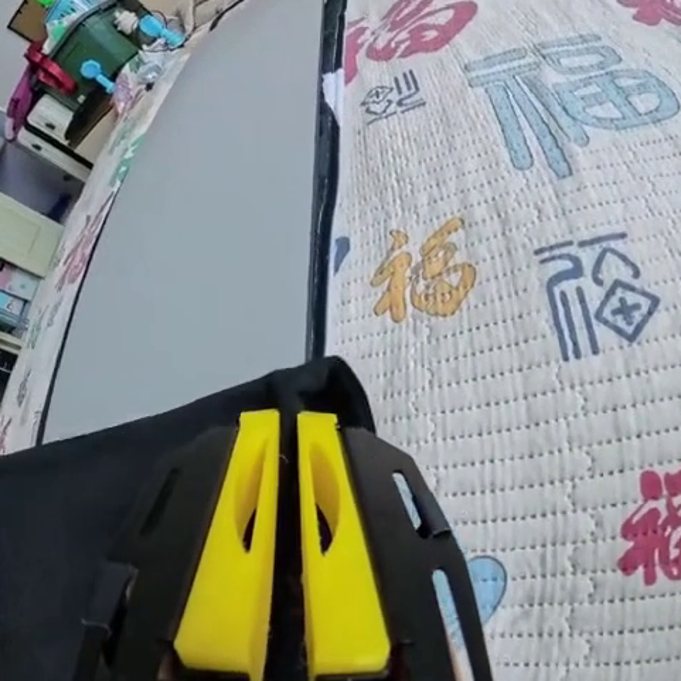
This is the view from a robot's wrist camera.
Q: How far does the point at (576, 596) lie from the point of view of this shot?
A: It's 15.7 centimetres away.
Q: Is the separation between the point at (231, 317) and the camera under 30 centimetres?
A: No.
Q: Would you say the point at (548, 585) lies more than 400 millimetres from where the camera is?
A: No.
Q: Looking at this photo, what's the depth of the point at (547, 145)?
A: That's 28.3 centimetres.
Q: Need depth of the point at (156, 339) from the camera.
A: 42.4 centimetres, roughly.
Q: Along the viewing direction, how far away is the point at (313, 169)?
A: Roughly 38.7 centimetres from the viewpoint.
